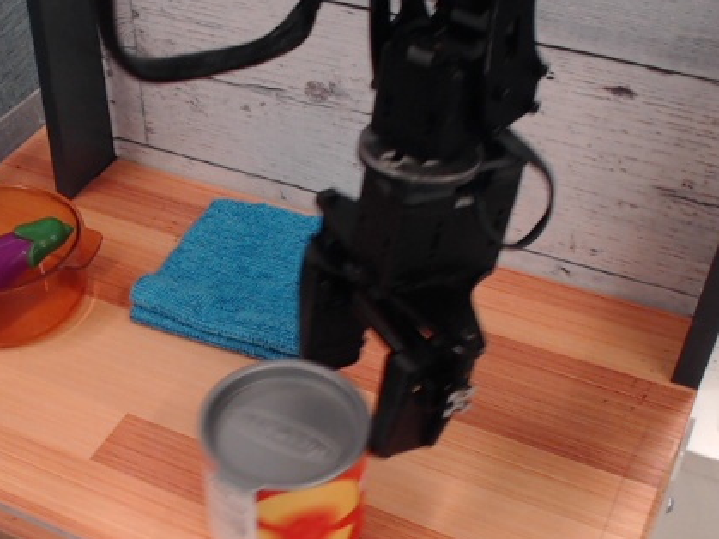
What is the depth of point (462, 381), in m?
0.345
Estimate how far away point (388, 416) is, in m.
0.364
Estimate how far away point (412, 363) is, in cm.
34.5
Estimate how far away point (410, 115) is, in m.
0.321
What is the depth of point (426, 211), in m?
0.337
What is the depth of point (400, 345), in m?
0.364
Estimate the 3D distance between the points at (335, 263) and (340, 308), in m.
0.022
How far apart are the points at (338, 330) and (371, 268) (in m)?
0.059
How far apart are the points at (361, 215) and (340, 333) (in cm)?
7.0
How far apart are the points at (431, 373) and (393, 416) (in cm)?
2.2
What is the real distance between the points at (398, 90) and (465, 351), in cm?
8.4
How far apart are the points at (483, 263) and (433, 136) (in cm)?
6.2
